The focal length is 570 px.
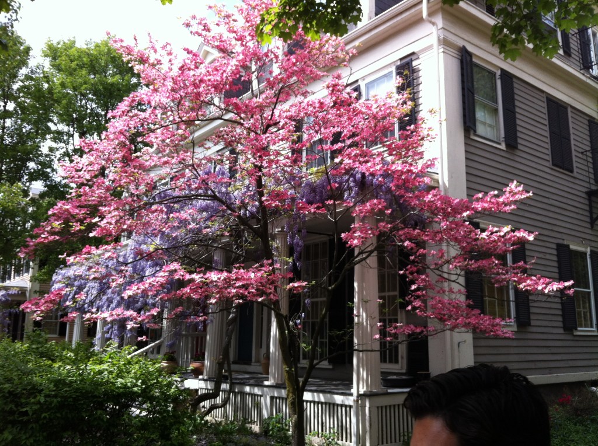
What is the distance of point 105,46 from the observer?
2441 centimetres

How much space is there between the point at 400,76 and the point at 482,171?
7.91 ft

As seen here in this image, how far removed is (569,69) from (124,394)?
12.4 m

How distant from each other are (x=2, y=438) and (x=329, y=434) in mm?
5219

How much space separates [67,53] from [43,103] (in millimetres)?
2998

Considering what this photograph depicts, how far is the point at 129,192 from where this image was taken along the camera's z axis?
373 inches

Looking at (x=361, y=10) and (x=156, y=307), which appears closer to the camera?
(x=361, y=10)

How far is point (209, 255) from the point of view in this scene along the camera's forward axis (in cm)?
1454

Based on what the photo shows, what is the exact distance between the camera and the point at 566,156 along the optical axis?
1325 cm

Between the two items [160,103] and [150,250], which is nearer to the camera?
[160,103]

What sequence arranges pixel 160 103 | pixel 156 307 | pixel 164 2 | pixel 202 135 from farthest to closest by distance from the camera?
pixel 202 135
pixel 156 307
pixel 160 103
pixel 164 2

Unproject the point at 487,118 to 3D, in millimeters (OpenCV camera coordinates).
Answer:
(3833, -2134, 11562)

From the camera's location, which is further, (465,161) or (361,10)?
(465,161)

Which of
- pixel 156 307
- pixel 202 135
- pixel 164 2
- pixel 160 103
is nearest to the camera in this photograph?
pixel 164 2

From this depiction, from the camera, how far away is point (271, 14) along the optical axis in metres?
7.97

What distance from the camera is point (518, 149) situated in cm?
1193

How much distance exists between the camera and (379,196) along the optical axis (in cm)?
885

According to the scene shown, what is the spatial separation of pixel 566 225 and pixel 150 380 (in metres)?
10.3

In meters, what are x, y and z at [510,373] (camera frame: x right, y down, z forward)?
(0.52, 0.37, 1.40)

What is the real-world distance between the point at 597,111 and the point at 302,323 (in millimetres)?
9303

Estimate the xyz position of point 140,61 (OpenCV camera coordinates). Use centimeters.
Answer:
(-248, -253, 890)

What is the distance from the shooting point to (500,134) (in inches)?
458

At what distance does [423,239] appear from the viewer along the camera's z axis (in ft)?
26.5
